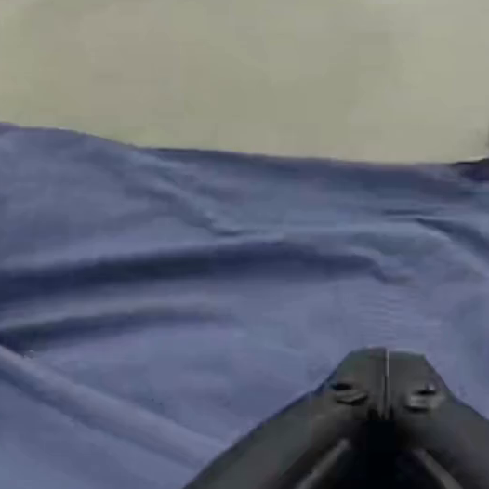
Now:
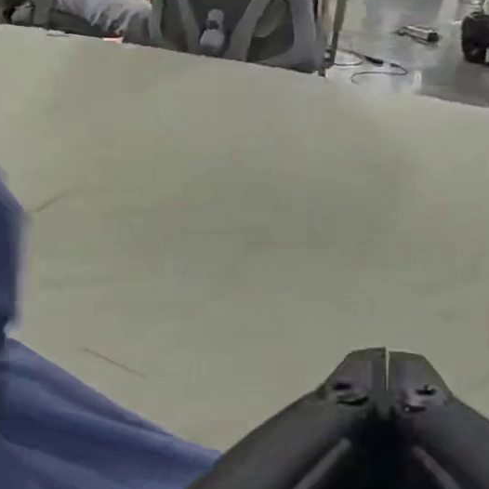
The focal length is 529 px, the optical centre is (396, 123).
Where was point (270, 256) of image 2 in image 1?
[229, 149]
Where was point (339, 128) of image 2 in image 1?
[324, 14]
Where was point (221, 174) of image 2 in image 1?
[184, 73]
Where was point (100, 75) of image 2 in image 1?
[71, 5]
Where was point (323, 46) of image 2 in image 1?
out of view
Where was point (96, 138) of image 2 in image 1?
[54, 61]
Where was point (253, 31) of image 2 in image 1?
out of view
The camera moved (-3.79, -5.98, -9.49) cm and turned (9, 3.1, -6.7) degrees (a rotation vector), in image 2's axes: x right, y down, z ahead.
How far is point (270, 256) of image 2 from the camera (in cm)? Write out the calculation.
Same point in image 1: (229, 149)
Lens distortion: too large to triangulate
Depth by eye: about 47.8 cm
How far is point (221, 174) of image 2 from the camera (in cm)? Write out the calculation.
Same point in image 1: (184, 73)
Lens distortion: too large to triangulate
Depth by eye: about 61.9 cm
